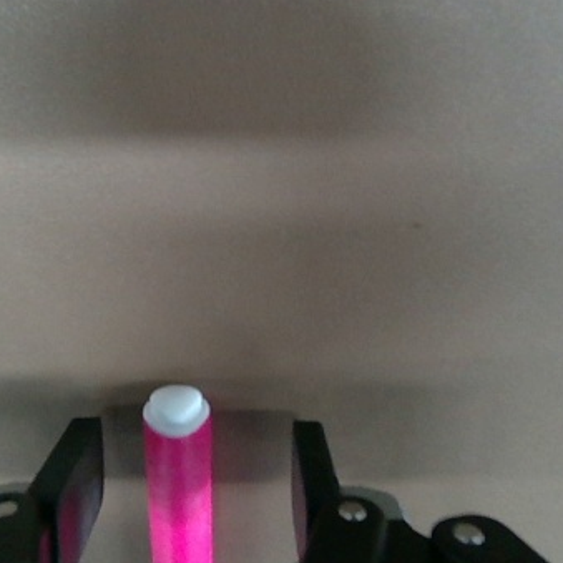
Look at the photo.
Q1. In the wrist camera image, what side-to-side and up-down translation aligns the tool tip with the magenta pen seen at 176,520 in inches?
A1. 0.2 inches to the left / 0.3 inches down

